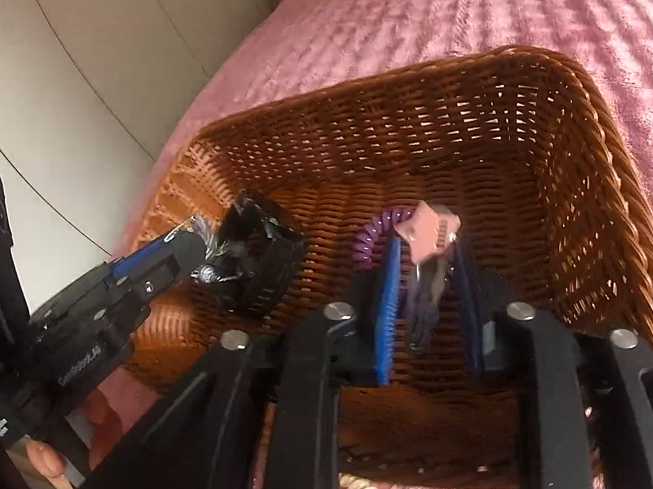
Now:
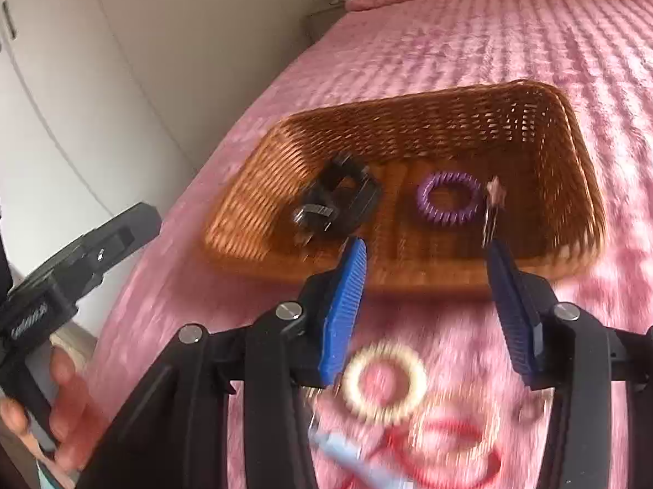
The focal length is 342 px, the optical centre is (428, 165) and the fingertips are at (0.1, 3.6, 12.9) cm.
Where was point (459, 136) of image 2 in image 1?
[420, 140]
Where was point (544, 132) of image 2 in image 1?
[553, 130]
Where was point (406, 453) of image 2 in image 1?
out of view
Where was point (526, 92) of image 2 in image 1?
[519, 65]
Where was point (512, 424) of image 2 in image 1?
out of view
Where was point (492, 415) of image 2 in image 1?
out of view
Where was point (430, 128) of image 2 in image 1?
[375, 132]
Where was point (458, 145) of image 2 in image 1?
[420, 155]
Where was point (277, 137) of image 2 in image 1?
[187, 158]
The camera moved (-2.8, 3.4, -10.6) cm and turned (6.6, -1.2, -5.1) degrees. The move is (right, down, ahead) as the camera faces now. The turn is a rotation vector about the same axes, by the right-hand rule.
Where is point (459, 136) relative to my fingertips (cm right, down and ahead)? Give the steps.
In image 1: (420, 140)
Lens distortion: small
With the camera's turn undone = (420, 140) rotated by (-6.6, 1.2, 5.1) degrees = (428, 179)
Shift in y = 179 - 136 = 43 px
Pixels from centre = 179 - 165 = 14 px
Depth = (focal length * move down - pixels from centre * move ahead) / shift = (342 * 3.4 - 14 * (-10.6)) / 43 = (1162.8 - (-148.4)) / 43 = 1311.2 / 43 = 30.5 cm
Right of the camera = (x - centre x) * depth / focal length = (459 - 428) * 30.5 / 342 = 2.8 cm
Down from the camera = (y - centre y) * depth / focal length = (136 - 165) * 30.5 / 342 = -2.6 cm
From the fingertips = (right, down, depth) - fingertips = (2.8, -2.6, 30.5) - (0.1, 3.6, 12.9) = (2.7, -6.2, 17.6) cm
Would closing now pinch that exact spot? no
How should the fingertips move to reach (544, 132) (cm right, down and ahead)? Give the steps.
In image 1: (553, 130)
Lens distortion: small
With the camera's turn undone = (553, 130) rotated by (-6.6, 1.2, 5.1) degrees = (562, 181)
Shift in y = 181 - 132 = 49 px
Pixels from centre = 181 - 165 = 16 px
Depth = (focal length * move down - pixels from centre * move ahead) / shift = (342 * 3.4 - 16 * (-10.6)) / 49 = (1162.8 - (-169.6)) / 49 = 1332.4 / 49 = 27.2 cm
Right of the camera ~ 9.6 cm
Down from the camera ~ -2.7 cm
From the fingertips = (right, down, depth) - fingertips = (9.6, -2.7, 27.2) - (0.1, 3.6, 12.9) = (9.5, -6.3, 14.3) cm
Would closing now pinch that exact spot? no
